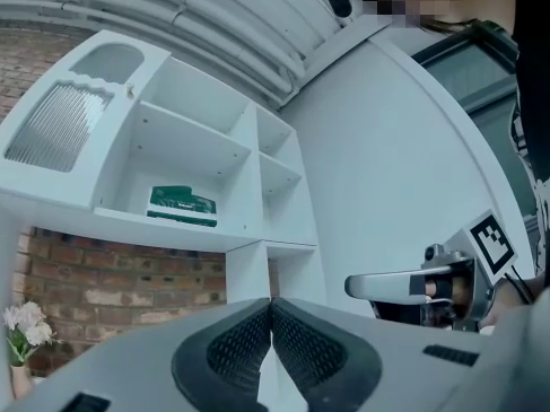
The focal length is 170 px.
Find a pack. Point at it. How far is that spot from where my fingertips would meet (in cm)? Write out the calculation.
Where the fingertips would meet: pixel (282, 294), depth ≈ 11.0 cm
Pack: pixel (181, 206), depth ≈ 36.0 cm
Ahead = object depth − fingertip depth = 36.0 − 11.0 = 25.0 cm
Right of the fingertips ≈ -21.2 cm
Down from the fingertips ≈ -7.7 cm
Distance = √(ahead² + right² + down²) = √(25.0² + (-21.2)² + (-7.7)²) = 33.7 cm
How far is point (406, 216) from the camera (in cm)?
70.2
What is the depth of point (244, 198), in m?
0.56
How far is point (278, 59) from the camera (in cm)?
95.5
